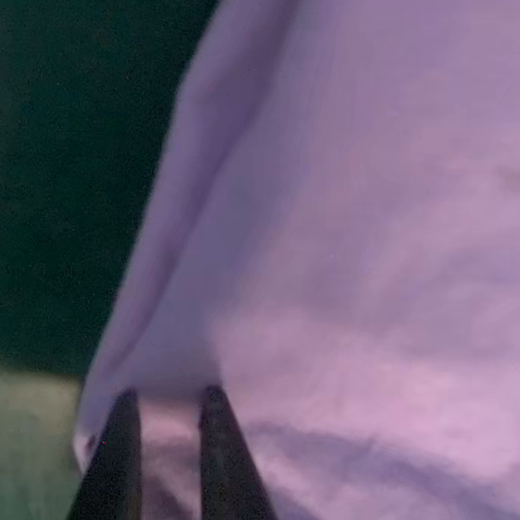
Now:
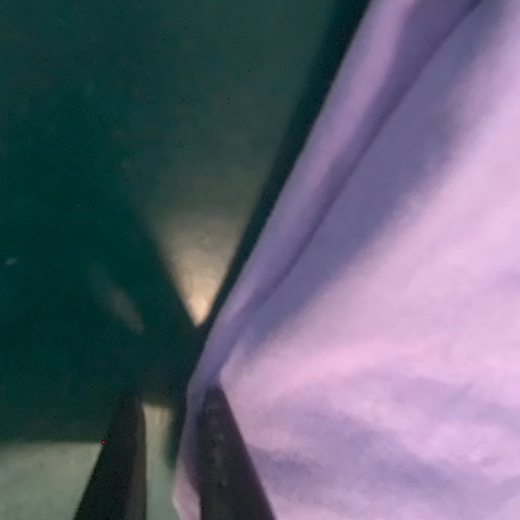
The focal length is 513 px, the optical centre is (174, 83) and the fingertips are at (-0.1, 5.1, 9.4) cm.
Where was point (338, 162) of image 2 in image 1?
[167, 237]
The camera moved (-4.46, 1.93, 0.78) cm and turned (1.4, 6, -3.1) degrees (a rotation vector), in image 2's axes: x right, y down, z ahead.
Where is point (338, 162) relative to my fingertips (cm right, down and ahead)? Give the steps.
Same point in image 1: (167, 237)
Lens distortion: small
Without the rotation = (167, 237) rotated by (-1.4, -6, 3.1) degrees = (104, 250)
Shift in x = 104 - 338 = -234 px
Pixels from centre = 104 - 174 = -70 px
Depth = (focal length * move right - pixels from centre * move ahead) / shift = (513 * (-4.46) - (-70) * 0.78) / (-234) = (-2287.98 - (-54.6)) / (-234) = -2233.38 / (-234) = 9.5 cm
Right of the camera = (x - centre x) * depth / focal length = (338 - 174) * 9.5 / 513 = 3.0 cm
Down from the camera = (y - centre y) * depth / focal length = (162 - 83) * 9.5 / 513 = 1.5 cm
From the fingertips = (right, down, depth) - fingertips = (3.0, 1.5, 9.5) - (-0.1, 5.1, 9.4) = (3.1, -3.6, 0.1) cm
Between the fingers? no
